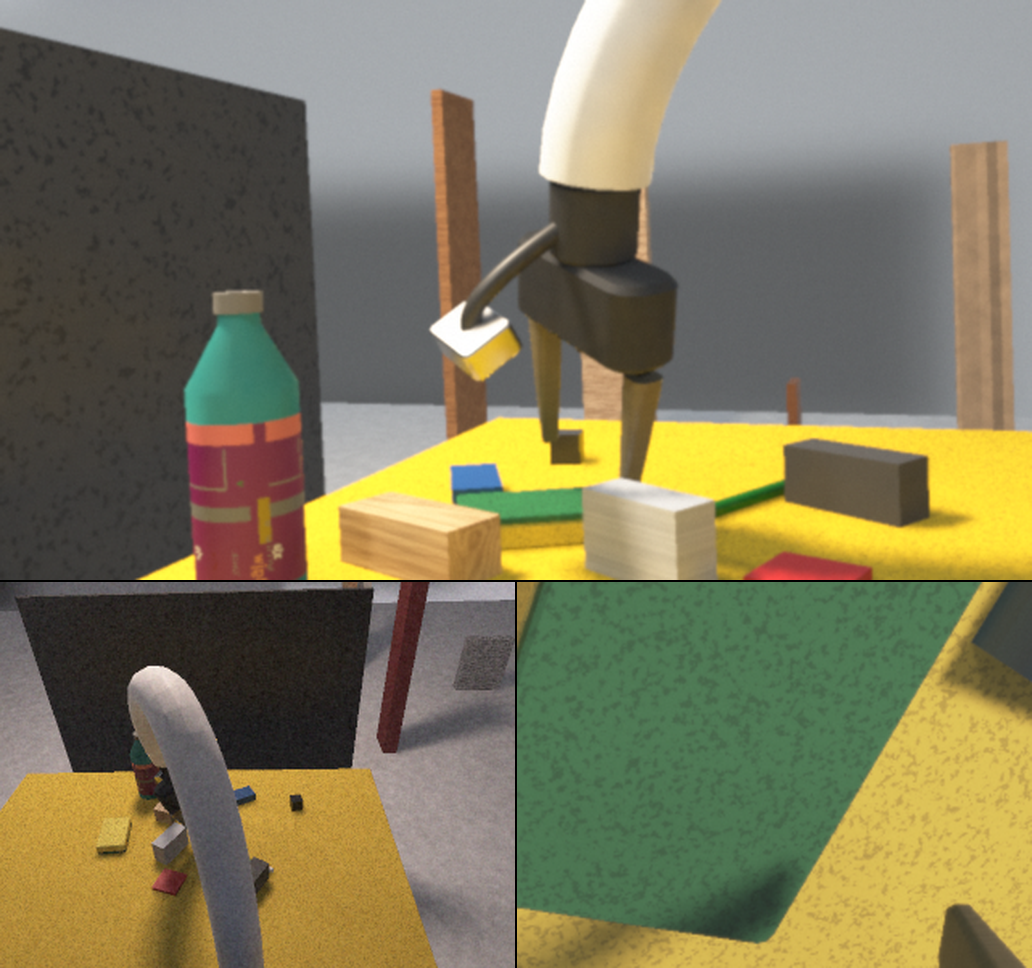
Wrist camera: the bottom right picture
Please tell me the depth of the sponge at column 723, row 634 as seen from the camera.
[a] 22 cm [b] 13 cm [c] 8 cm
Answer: [b] 13 cm
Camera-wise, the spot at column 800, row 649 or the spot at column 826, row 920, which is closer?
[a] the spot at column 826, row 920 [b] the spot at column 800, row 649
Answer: [b] the spot at column 800, row 649
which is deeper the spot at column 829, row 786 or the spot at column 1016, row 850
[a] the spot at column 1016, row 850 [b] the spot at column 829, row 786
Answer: [a] the spot at column 1016, row 850
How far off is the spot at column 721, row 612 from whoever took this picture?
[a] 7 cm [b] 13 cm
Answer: [b] 13 cm
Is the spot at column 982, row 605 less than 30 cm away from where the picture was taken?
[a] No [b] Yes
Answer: [b] Yes
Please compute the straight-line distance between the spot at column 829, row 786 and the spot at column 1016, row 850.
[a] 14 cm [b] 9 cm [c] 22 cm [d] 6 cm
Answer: [b] 9 cm
